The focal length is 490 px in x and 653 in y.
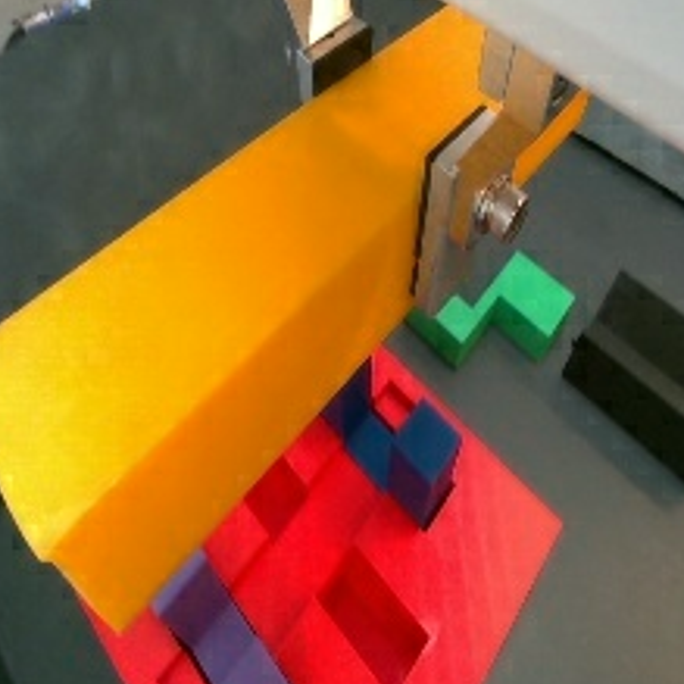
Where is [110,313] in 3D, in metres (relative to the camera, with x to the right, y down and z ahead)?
(-0.049, -0.004, 0.104)

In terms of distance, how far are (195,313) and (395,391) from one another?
0.271 metres

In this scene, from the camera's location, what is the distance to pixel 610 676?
1.055ft

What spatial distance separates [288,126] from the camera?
13.5cm

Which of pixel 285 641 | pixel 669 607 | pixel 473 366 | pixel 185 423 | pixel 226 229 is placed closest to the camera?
pixel 185 423

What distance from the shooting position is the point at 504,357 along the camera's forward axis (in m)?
0.433

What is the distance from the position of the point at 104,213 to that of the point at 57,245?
0.040 metres

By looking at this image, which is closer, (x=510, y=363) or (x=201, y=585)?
(x=201, y=585)

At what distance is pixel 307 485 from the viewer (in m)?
0.329

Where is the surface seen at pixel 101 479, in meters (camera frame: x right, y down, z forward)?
(-0.042, 0.018, 0.087)

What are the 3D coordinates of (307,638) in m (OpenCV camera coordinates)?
(-0.020, 0.130, 0.287)

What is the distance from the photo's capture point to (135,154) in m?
0.421

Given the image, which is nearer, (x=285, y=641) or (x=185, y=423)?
(x=185, y=423)

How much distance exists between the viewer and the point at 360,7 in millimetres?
535

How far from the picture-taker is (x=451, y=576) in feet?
0.988

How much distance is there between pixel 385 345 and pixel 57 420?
0.362m

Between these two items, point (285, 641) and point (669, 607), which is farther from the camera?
point (669, 607)

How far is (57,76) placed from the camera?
0.390 m

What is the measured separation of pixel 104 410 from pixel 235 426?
0.088 ft

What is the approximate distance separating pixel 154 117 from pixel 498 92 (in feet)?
1.272

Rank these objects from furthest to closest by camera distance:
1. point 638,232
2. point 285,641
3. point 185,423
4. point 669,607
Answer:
1. point 638,232
2. point 669,607
3. point 285,641
4. point 185,423

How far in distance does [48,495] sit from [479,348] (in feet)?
1.290

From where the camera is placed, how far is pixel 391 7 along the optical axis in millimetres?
557
